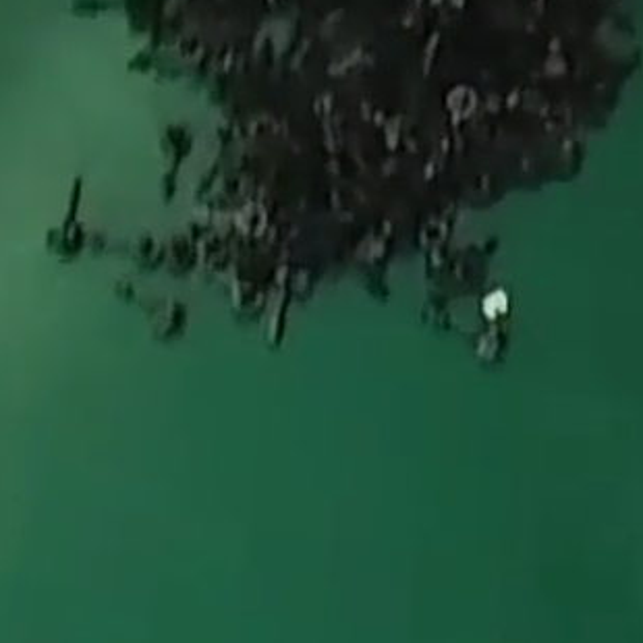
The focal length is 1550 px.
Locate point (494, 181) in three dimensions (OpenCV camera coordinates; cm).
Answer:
(3.8, -3.1, 34.8)

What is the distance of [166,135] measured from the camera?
34.2 centimetres

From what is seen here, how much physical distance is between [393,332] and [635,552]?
6.6 cm

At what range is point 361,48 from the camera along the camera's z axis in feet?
1.143

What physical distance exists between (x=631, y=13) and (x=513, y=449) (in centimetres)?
11.0

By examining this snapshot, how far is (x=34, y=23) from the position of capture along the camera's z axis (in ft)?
1.131

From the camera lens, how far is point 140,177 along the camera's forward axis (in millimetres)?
340

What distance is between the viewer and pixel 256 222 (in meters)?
0.331

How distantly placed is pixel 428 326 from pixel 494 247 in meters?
0.024

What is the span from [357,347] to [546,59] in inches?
3.08

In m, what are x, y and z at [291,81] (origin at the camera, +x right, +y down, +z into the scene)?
(-0.007, -0.054, 0.346)

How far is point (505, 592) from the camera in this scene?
32.9 cm

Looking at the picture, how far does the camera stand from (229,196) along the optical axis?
0.335 meters

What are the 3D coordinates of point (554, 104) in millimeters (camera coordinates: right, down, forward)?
(52, -49, 351)

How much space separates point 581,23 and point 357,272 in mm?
78

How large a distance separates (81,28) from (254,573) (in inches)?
4.98

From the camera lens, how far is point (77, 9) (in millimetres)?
346

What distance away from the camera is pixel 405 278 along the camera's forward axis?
33.9 centimetres
